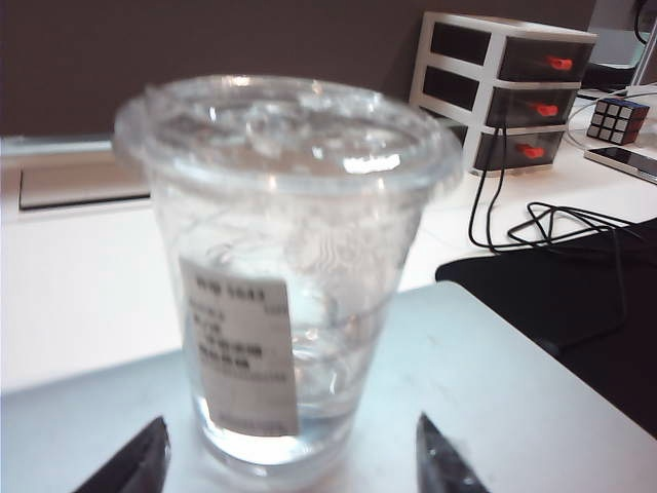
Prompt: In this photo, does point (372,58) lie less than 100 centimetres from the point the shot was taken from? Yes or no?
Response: Yes.

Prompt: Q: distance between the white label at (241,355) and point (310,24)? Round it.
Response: 48 centimetres.

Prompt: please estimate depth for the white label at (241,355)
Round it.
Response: 14 centimetres.

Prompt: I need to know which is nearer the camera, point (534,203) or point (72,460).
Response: Point (72,460).

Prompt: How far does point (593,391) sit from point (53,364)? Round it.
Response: 27 centimetres.

